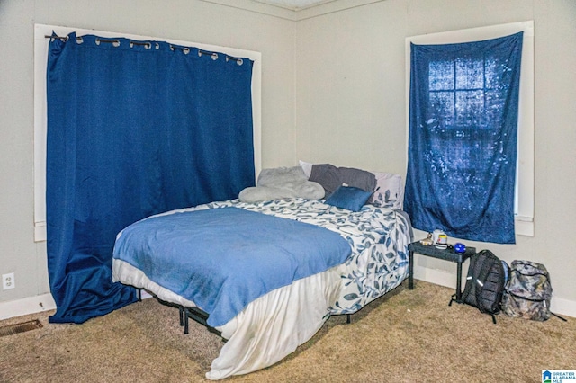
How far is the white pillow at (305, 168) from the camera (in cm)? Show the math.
Opposite edges: (298, 162), (312, 166)
Physical size ~ 14.5 cm
Size in the image = sqrt((312 - 298)**2 + (166 - 162)**2) = 15 px
Focal length ~ 440 px
Distance from the camera = focal length * physical size / size in the image = 440 * 14.5 / 15 = 425.3 cm
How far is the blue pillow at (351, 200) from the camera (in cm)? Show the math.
Opposite edges: (324, 202), (372, 192)
Physical size ~ 40.8 cm
Size in the image = sqrt((372 - 324)**2 + (202 - 192)**2) = 49 px
Distance from the camera = focal length * physical size / size in the image = 440 * 40.8 / 49 = 366.4 cm
